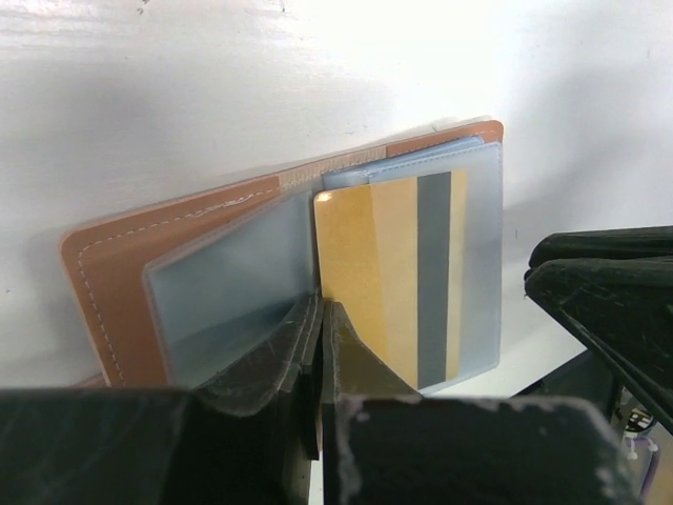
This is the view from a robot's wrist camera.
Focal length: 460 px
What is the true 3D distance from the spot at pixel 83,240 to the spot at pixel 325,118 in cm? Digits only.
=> 7.6
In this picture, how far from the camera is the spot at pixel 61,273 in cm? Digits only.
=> 11.1
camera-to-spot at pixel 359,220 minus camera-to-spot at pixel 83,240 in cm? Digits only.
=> 3.5
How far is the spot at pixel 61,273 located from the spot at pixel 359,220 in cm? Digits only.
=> 8.4
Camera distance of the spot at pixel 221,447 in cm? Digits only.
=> 4.3
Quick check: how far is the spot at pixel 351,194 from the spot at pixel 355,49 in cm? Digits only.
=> 4.4
